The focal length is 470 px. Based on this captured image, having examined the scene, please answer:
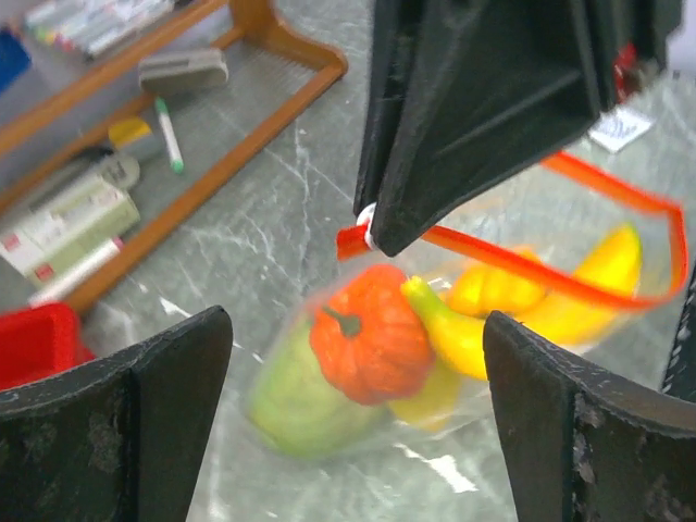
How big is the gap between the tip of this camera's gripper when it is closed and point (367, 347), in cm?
10.8

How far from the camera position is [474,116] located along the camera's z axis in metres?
0.131

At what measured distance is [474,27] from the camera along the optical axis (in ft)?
0.362

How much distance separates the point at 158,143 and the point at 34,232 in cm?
16.1

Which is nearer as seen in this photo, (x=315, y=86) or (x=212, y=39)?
(x=315, y=86)

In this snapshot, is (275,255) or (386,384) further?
(275,255)

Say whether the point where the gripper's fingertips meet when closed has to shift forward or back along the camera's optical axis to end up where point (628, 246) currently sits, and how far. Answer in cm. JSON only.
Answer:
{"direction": "forward", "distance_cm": 11.0}

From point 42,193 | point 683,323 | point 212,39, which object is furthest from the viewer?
point 212,39

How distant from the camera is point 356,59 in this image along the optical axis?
2.149ft

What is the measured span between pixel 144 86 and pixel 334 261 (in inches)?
13.14

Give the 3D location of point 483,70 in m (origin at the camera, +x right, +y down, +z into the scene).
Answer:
(0.036, -0.050, 0.122)

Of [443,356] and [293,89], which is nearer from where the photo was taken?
[443,356]

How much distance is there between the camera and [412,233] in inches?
6.04

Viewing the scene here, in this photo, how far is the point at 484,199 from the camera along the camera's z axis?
502 millimetres

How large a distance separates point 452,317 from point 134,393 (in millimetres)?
175

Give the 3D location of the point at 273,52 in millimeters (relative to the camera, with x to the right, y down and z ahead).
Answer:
(-103, -291, 662)

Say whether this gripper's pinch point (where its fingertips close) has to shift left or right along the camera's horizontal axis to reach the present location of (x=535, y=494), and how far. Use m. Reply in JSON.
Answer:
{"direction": "right", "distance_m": 0.039}

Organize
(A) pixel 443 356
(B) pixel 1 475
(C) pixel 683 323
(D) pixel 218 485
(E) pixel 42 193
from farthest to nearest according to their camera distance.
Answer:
(E) pixel 42 193, (C) pixel 683 323, (D) pixel 218 485, (A) pixel 443 356, (B) pixel 1 475

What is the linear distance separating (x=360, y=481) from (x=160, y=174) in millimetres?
389

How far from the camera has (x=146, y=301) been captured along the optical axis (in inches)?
18.05

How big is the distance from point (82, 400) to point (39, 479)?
0.014 metres

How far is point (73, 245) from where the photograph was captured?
1.447 ft

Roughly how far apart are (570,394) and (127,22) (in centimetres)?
47.9

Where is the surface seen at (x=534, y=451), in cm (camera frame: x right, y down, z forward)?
(4.1, 4.2, 10.1)

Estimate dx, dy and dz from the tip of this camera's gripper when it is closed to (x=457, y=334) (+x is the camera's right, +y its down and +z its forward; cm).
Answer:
(5.3, 1.9, 8.5)

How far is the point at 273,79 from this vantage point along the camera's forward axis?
63.4cm

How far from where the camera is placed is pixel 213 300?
0.454m
